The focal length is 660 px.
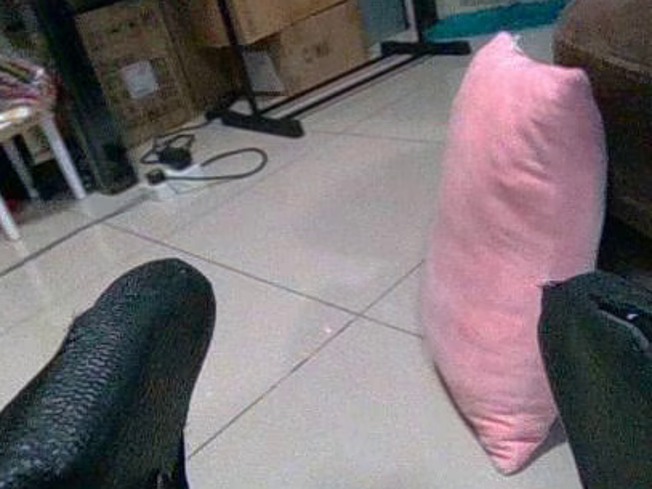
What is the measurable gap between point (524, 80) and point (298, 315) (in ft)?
1.729

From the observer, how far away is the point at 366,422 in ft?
2.445

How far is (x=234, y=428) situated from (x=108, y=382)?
0.752 metres

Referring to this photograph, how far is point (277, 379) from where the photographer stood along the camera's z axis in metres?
0.843

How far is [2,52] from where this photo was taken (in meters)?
1.399

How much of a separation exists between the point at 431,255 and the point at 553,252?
184 mm

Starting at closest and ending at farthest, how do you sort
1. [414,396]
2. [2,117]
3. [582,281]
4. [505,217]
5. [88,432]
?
[88,432] < [582,281] < [505,217] < [414,396] < [2,117]

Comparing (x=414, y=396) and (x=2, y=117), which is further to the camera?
(x=2, y=117)

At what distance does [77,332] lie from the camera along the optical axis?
74 millimetres

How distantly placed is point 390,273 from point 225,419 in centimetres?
33.7

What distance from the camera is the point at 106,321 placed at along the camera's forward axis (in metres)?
0.074

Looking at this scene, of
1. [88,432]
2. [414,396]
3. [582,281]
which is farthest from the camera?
[414,396]

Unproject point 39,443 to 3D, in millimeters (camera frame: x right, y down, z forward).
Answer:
(-27, 19, 61)

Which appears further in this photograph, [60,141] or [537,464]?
[60,141]

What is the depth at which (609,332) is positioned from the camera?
0.253 ft

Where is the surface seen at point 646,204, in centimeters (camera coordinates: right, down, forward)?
(27.5, -3.4, 55.7)

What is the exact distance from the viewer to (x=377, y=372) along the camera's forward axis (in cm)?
81.2

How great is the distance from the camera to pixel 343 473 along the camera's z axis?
68.9 cm

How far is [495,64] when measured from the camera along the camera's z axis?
0.596m

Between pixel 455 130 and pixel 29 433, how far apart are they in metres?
0.610

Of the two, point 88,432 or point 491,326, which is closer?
point 88,432

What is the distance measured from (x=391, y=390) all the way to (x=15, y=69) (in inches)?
44.25

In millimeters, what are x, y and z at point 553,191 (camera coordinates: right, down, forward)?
(186, -43, 531)
